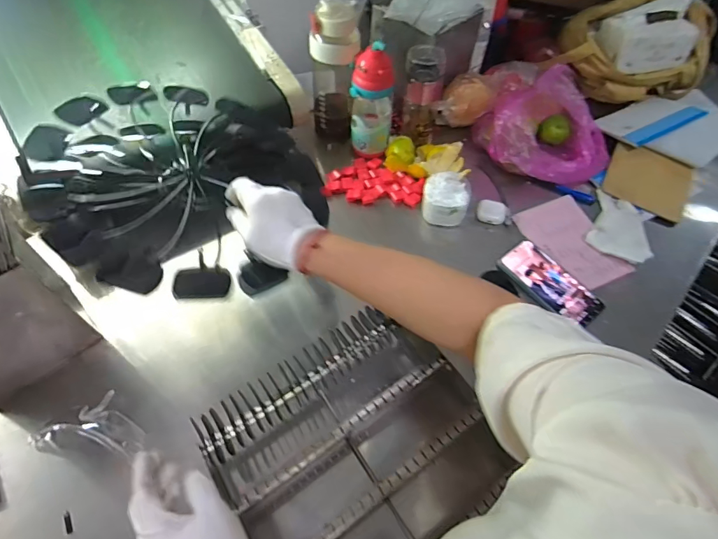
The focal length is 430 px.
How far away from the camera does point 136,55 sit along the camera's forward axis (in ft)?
2.440

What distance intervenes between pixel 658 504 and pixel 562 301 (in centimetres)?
49.8

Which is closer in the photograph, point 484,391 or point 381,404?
point 484,391

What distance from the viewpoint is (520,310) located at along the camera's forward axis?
401 mm

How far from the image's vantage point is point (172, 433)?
579 mm

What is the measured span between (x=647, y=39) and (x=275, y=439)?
953mm

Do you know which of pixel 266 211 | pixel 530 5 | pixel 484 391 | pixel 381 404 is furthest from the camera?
pixel 530 5

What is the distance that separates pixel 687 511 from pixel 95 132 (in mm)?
614

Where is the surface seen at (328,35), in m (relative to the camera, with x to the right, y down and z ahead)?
(-0.050, -0.385, 0.702)

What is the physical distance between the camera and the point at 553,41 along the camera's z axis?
97.3cm

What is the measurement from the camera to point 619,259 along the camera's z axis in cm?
70.1

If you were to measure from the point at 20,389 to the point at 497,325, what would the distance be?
2.050 ft

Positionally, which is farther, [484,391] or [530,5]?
[530,5]

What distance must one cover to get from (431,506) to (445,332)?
0.430 m

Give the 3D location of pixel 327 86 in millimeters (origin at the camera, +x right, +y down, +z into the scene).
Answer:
(-72, -418, 977)

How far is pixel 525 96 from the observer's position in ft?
2.798

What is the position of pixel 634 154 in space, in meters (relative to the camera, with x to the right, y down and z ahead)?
(0.532, -0.222, 0.829)

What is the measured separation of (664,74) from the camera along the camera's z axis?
861mm

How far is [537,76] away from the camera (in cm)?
88.5

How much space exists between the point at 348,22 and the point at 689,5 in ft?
2.217

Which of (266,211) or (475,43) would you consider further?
(475,43)

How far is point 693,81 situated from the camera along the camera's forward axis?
86.1 cm

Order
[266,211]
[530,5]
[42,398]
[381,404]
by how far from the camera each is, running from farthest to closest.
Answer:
[530,5]
[42,398]
[381,404]
[266,211]
